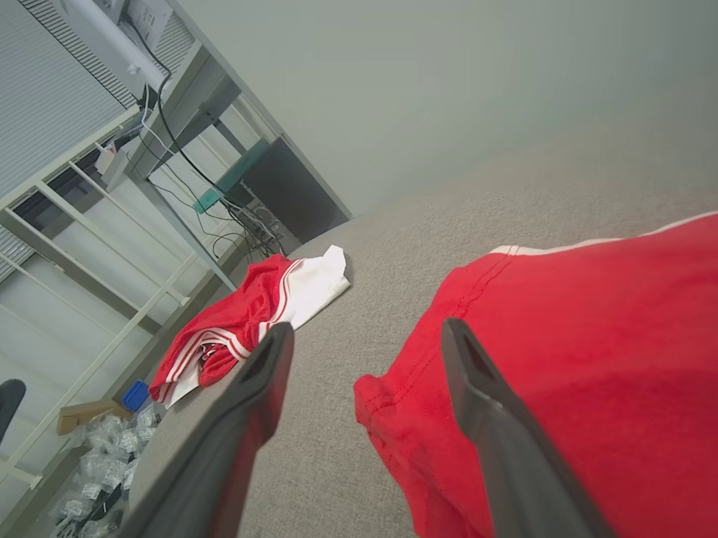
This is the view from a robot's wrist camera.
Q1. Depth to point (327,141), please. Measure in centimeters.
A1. 85.3 centimeters or so.

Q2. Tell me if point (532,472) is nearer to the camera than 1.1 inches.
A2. no

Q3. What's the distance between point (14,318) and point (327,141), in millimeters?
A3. The distance is about 1996 millimeters.

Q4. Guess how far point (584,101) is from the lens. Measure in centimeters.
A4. 58.4 centimeters or so.

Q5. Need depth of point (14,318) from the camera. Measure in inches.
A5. Maybe 71.5 inches.

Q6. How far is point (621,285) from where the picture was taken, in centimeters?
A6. Somewhere near 14.2 centimeters.

